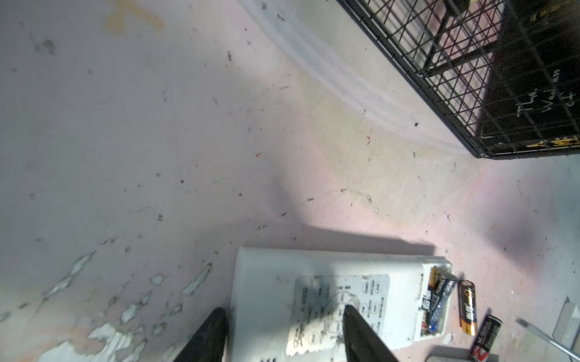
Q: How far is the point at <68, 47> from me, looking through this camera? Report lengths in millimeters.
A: 73
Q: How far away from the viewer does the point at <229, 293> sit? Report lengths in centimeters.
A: 9.9
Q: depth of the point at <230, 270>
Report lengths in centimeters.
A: 9.9
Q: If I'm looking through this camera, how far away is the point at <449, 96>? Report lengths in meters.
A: 0.151
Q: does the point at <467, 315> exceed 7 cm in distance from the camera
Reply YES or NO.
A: YES
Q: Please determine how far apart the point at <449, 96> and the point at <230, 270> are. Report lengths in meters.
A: 0.189
